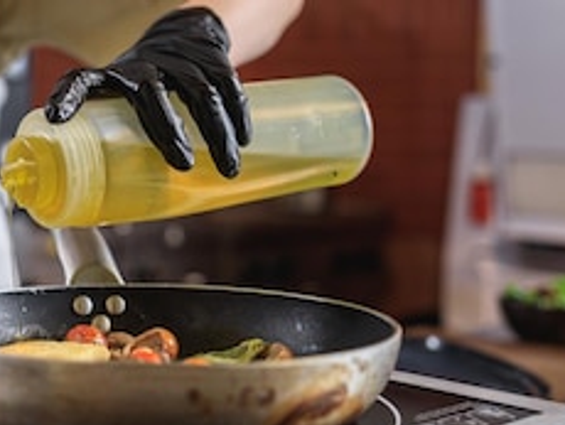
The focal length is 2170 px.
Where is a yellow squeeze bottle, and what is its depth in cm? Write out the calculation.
Position in the image: (153, 190)
Endpoints: (6, 185), (369, 131)
Span in pixels = √((369 - 6)² + (185 - 131)²) = 367 px
Physical span ≈ 23.3 cm
Distance = focal length · physical span / span in pixels = 2170 · 23.3 / 367 = 137.8 cm
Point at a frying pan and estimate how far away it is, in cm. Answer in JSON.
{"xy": [153, 391], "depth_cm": 116.1}
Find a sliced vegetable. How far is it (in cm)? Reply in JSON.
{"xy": [57, 350], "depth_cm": 124.9}
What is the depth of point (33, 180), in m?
1.334
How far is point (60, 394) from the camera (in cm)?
117.2
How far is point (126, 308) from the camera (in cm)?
142.1
